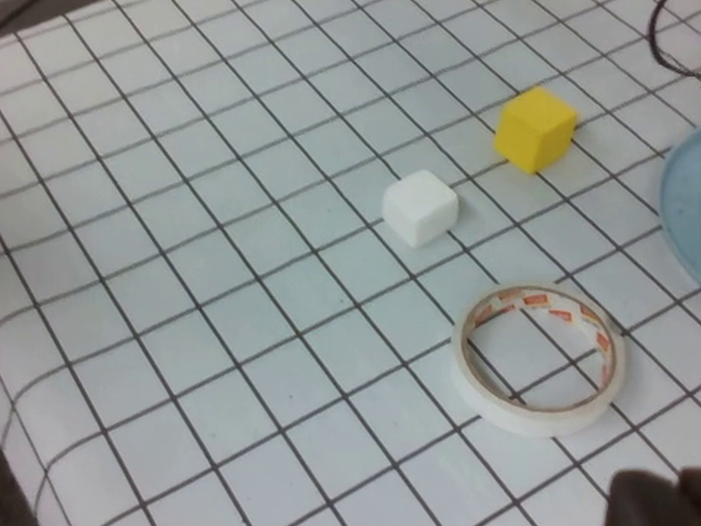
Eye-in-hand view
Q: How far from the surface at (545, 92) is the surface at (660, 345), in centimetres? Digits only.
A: 18.2
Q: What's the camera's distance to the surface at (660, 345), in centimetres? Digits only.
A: 51.0
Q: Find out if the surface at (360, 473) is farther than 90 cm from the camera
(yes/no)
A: No.
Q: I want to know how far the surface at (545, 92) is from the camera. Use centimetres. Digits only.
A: 58.8
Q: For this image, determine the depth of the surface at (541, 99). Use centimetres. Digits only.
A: 58.3
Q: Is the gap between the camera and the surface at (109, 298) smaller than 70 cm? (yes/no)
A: Yes.
